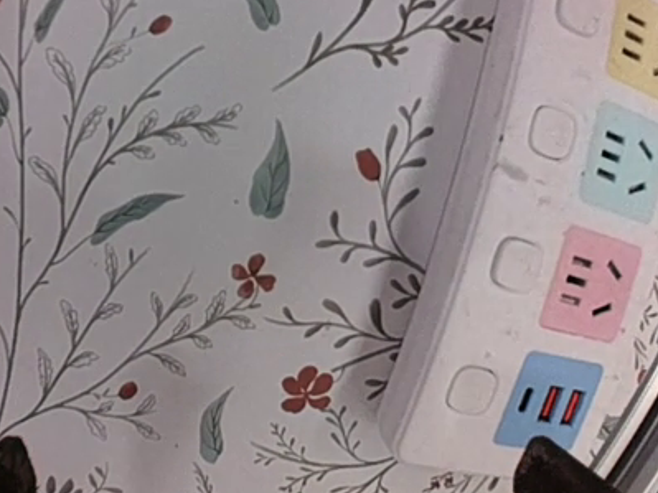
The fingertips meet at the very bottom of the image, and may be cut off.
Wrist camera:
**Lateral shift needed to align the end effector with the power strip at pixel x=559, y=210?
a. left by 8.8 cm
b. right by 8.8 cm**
b. right by 8.8 cm

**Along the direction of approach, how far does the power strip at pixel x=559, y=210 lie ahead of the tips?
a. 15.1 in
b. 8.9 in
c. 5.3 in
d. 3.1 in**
d. 3.1 in

